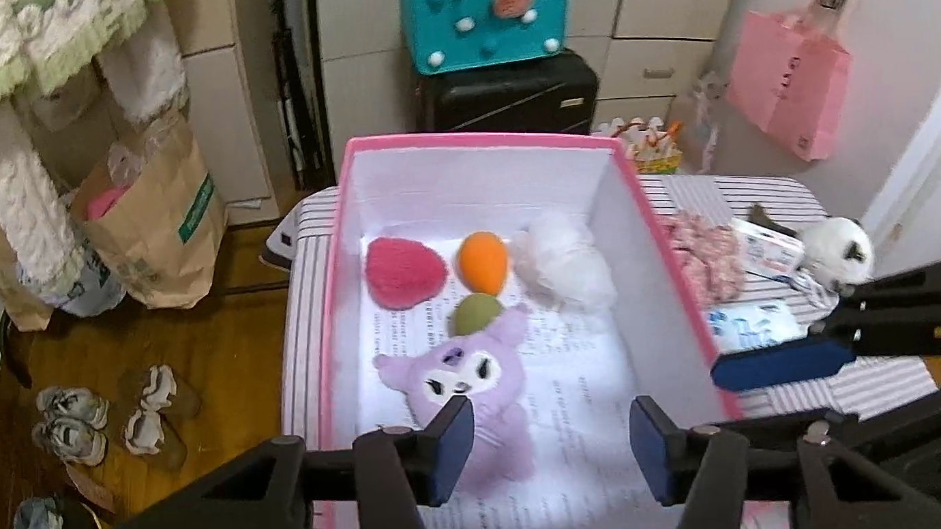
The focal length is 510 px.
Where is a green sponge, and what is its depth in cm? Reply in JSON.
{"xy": [477, 315], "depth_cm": 33.6}
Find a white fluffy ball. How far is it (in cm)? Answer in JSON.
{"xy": [569, 270], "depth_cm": 37.2}
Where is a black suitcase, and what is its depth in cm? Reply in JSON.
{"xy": [508, 93], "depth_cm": 89.5}
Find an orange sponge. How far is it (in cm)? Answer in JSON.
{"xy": [484, 264], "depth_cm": 38.1}
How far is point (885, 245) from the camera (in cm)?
102.0
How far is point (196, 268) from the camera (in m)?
0.867
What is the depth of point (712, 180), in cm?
56.2
